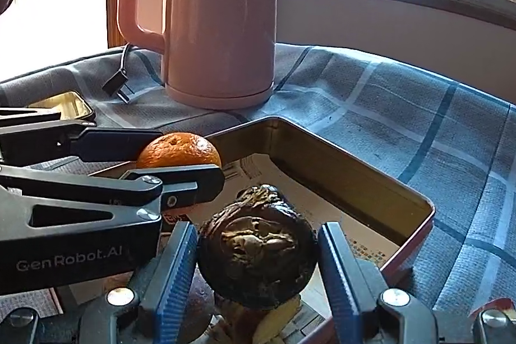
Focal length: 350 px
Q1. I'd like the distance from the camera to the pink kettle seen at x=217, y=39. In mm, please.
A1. 365 mm

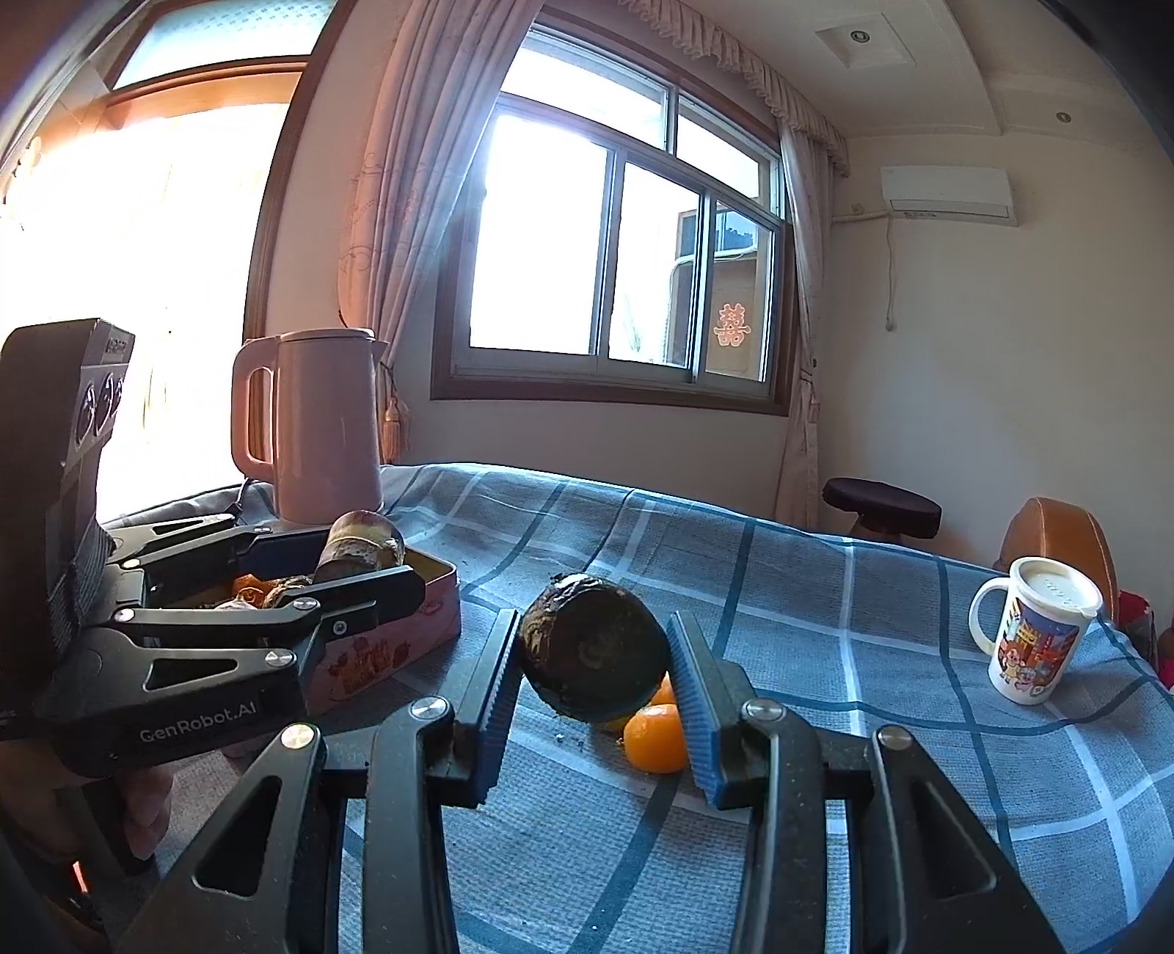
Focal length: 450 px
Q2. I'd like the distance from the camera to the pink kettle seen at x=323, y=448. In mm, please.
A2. 432 mm

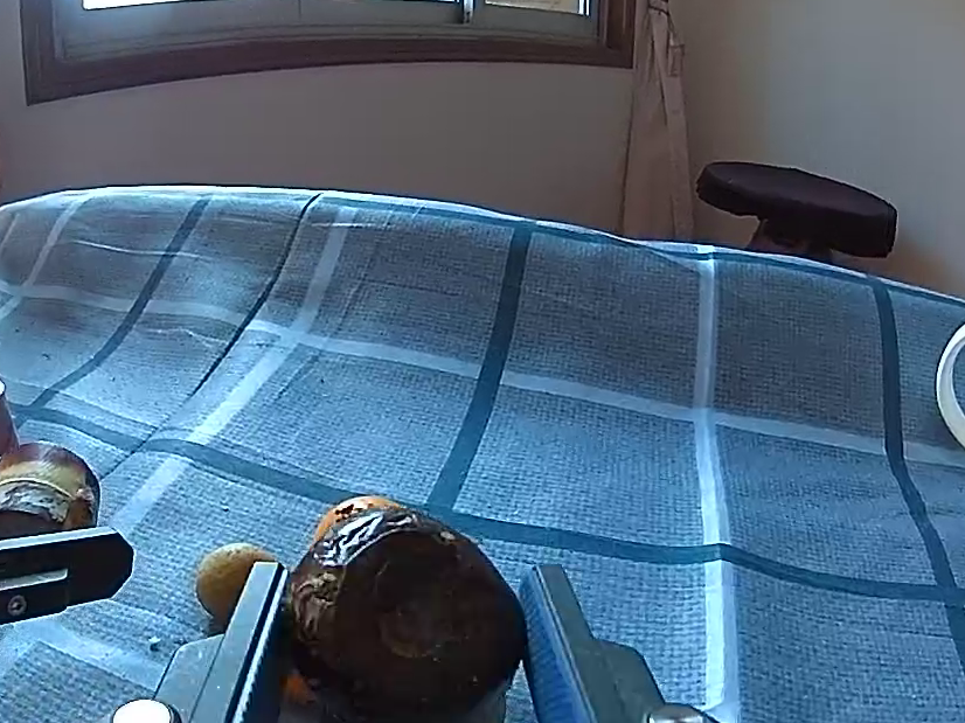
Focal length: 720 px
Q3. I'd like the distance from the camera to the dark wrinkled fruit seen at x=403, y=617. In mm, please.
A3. 103 mm

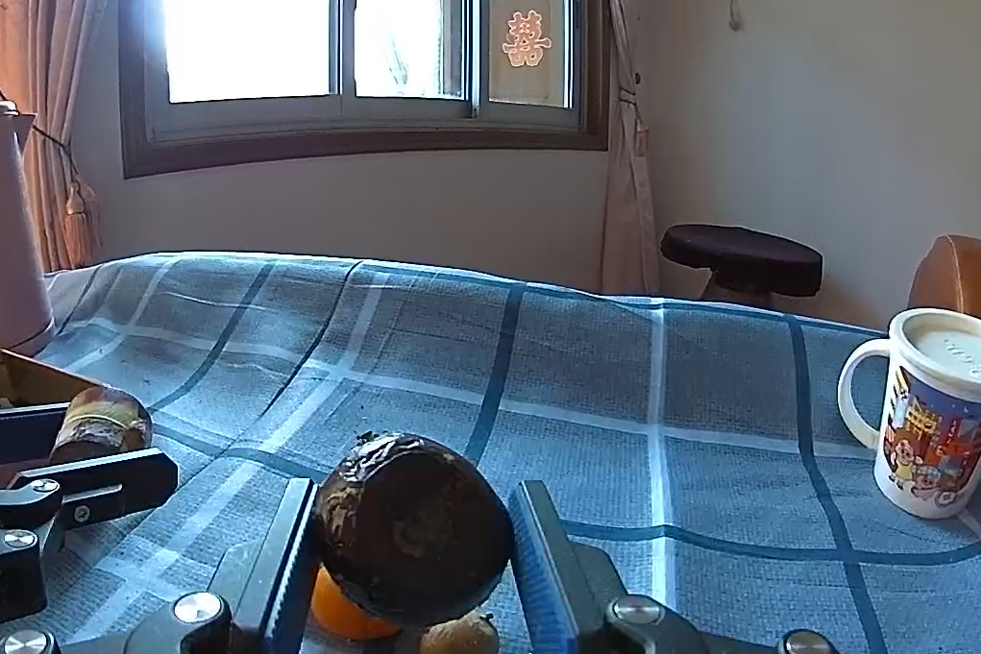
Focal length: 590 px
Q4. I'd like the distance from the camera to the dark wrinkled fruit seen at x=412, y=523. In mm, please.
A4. 103 mm

